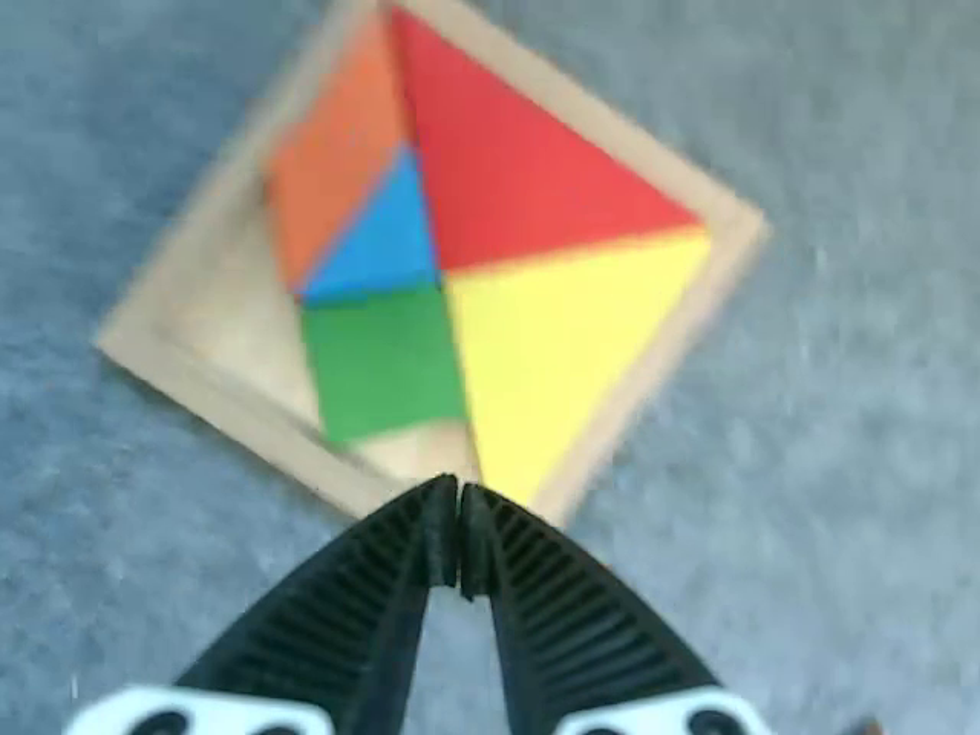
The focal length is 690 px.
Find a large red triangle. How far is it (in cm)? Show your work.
Pixel: (506, 170)
Edges: (440, 262), (546, 114)
Apparent size = √((546 - 440)² + (262 - 114)²) = 182 px
Physical size ≈ 4.5 cm
Distance from the camera = focal length · physical size / apparent size = 690 · 4.5 / 182 = 17.1 cm
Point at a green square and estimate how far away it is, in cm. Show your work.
Pixel: (385, 363)
Edges: (313, 378), (453, 350)
Apparent size = √((453 - 313)² + (378 - 350)²) = 143 px
Physical size ≈ 3.5 cm
Distance from the camera = focal length · physical size / apparent size = 690 · 3.5 / 143 = 16.9 cm
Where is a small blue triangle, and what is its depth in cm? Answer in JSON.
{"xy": [375, 247], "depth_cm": 16.9}
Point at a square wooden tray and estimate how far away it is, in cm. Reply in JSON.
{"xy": [735, 230], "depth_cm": 17.5}
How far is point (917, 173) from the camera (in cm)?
18.6
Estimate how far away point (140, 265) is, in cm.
17.6
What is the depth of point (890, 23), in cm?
18.5
